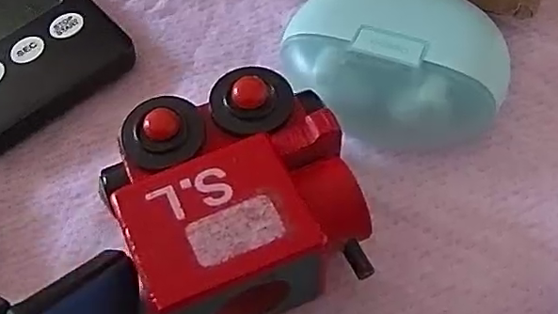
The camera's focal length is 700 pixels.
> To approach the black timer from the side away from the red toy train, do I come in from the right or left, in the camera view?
left
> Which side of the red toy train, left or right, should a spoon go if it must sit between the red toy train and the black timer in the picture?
left
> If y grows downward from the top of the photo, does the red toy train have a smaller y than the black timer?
no
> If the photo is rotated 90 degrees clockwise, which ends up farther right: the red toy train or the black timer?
the black timer
